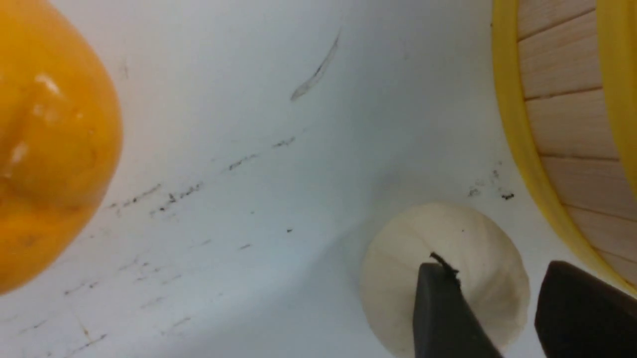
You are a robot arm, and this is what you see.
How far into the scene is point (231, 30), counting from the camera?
14.5 cm
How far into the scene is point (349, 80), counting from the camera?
15.0 cm
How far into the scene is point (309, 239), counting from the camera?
15.4 cm
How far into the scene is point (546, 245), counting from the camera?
16.4 cm
